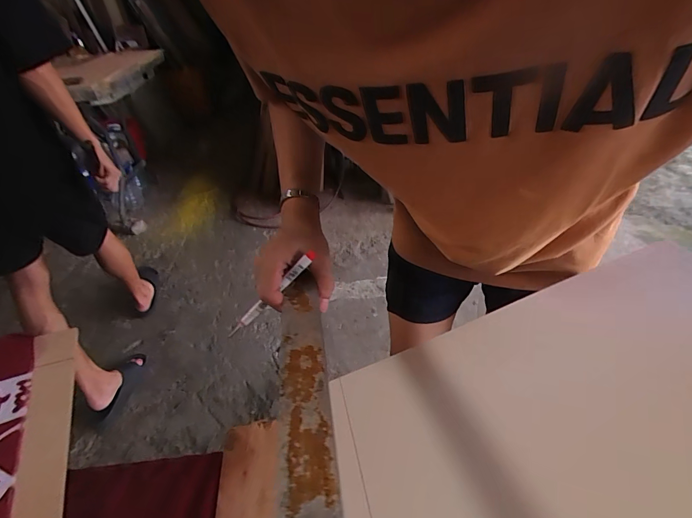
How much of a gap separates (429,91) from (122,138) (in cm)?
264.9

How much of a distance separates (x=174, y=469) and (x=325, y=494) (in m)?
0.221

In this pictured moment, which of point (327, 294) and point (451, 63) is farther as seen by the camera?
point (327, 294)

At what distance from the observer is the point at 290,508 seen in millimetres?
200

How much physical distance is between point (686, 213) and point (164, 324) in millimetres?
2604

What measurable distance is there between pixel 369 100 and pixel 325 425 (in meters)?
0.220

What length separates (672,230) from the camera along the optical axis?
189.9 centimetres

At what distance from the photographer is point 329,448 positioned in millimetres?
227

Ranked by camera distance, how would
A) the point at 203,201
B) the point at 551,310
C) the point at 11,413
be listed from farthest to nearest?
the point at 203,201, the point at 551,310, the point at 11,413

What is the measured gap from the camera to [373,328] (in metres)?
1.432

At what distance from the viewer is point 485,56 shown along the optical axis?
0.214m

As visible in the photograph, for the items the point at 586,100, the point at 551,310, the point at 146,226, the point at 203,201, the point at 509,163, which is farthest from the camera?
the point at 203,201

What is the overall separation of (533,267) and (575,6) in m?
0.368

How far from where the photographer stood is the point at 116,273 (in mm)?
1313

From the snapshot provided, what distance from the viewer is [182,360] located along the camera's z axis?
53.02 inches

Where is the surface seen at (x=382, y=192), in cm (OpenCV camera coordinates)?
(21.7, -39.5, 220.0)

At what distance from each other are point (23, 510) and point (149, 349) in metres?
1.236

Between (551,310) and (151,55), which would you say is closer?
(551,310)

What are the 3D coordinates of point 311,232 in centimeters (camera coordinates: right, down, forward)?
(-4.0, -3.0, 42.7)

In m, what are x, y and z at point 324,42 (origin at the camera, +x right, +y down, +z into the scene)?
(-0.014, -0.143, 0.245)

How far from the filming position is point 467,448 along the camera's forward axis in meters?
0.313

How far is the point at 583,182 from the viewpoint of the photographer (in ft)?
0.889

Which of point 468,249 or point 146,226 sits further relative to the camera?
point 146,226
